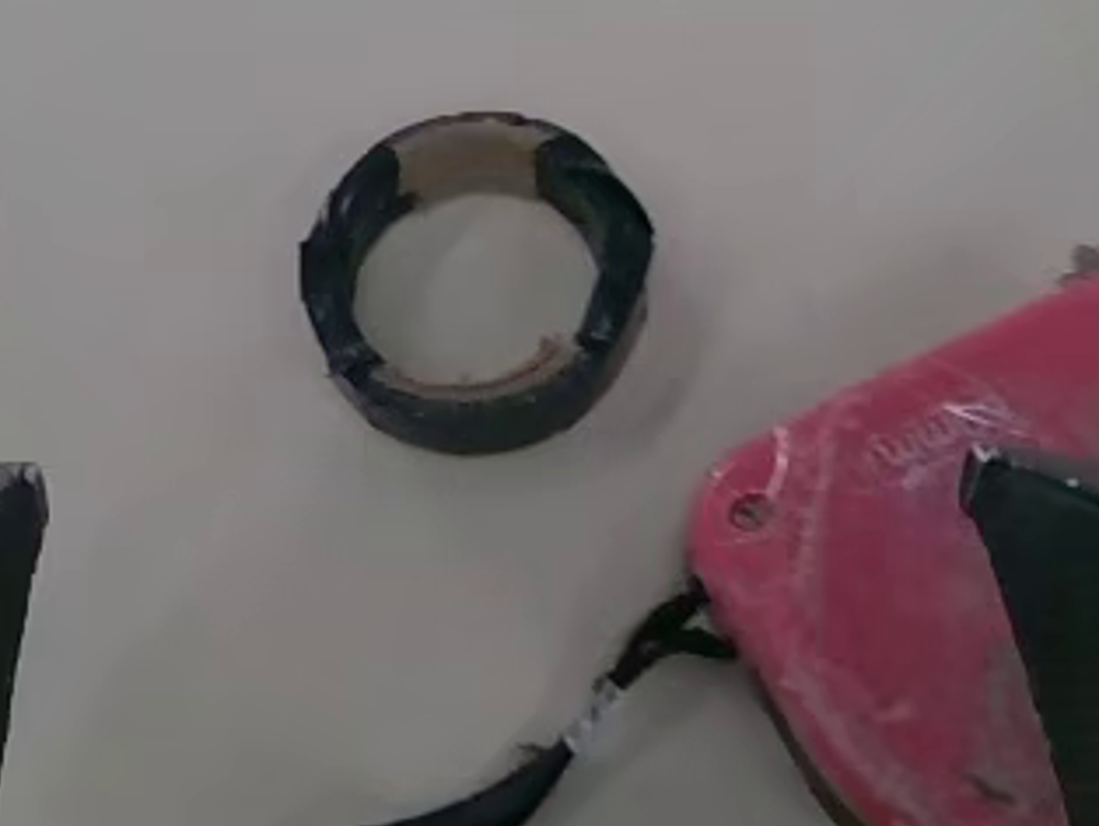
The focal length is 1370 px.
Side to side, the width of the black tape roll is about 4.5 cm.
